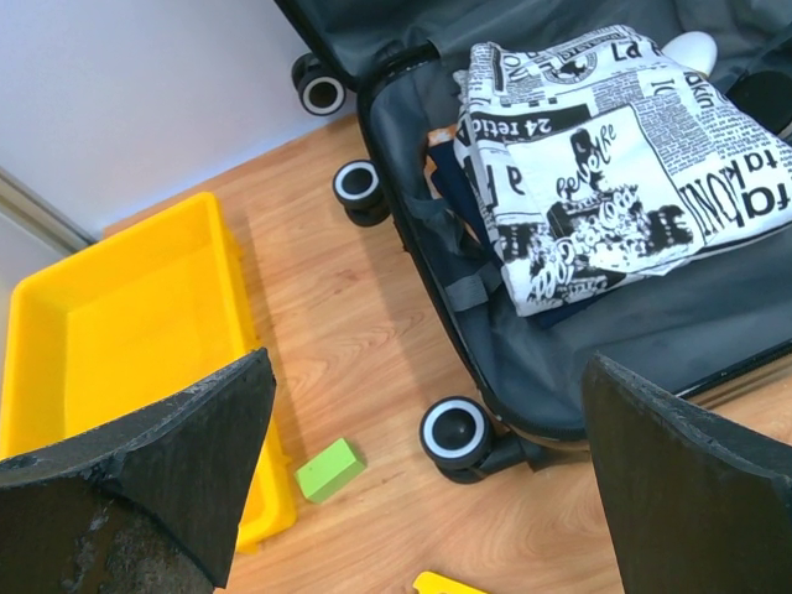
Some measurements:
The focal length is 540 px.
If this photo were turned upside down, would the small green block located at column 332, row 469 show up to the left or right of the black wheel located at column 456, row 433?

right

Rotate the picture so its left edge becomes the top. Is the small green block located at column 332, row 469 now above or below the black wheel?

above

